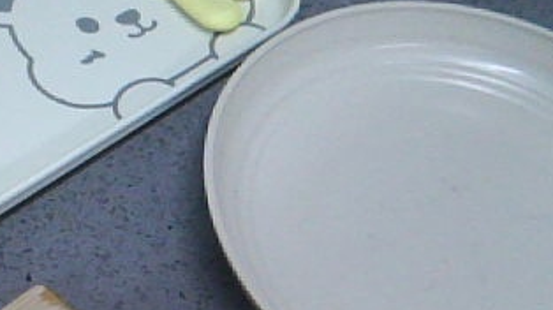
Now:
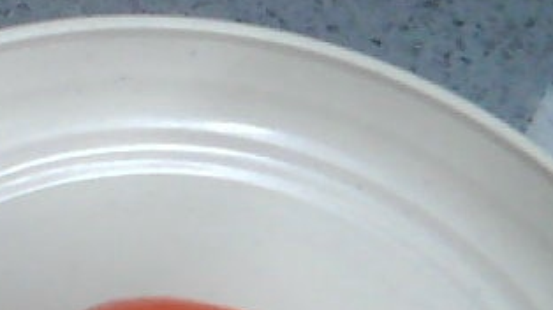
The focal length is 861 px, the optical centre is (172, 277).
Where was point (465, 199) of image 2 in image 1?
out of view
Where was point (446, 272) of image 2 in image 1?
out of view
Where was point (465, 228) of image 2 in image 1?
out of view
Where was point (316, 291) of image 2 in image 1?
[526, 147]
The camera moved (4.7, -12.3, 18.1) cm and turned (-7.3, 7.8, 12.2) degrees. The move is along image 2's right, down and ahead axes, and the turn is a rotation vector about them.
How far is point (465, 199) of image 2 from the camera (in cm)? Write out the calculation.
In image 1: out of view, so can't triangulate
Depth by eye ≈ 17.1 cm
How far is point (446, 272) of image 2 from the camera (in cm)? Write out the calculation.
In image 1: out of view, so can't triangulate
Depth by eye ≈ 17.2 cm
